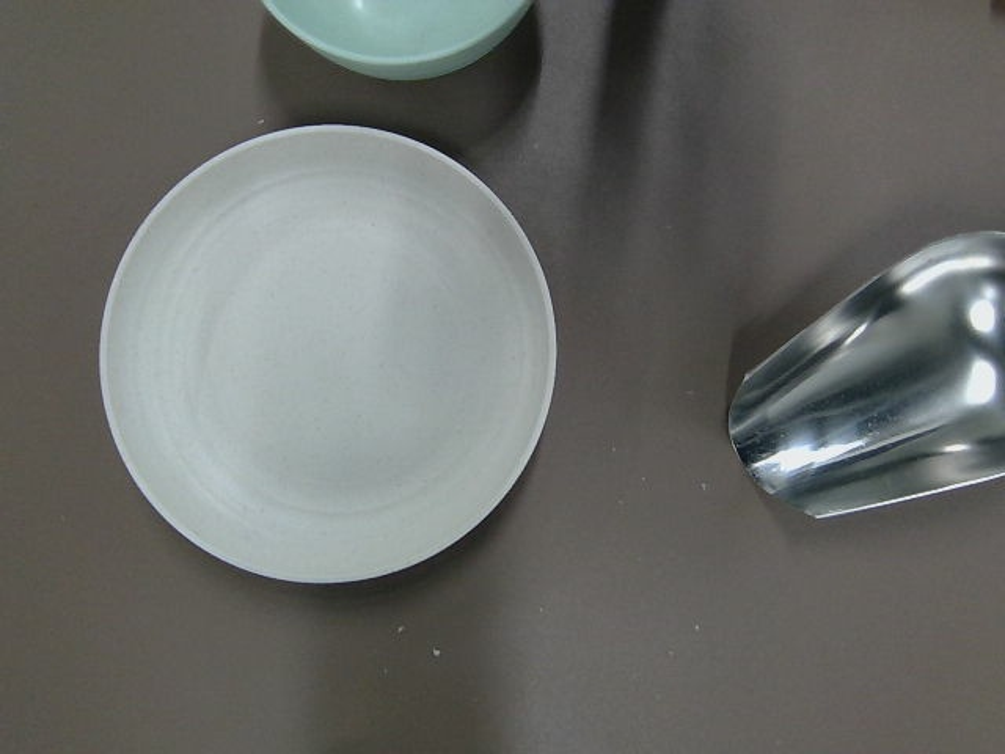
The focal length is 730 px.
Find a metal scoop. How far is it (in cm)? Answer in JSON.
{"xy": [877, 409], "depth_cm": 31.0}
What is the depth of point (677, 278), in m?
0.338
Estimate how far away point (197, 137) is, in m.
0.351
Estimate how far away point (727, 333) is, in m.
0.336
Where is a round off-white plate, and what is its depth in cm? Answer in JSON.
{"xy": [330, 322], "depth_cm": 34.0}
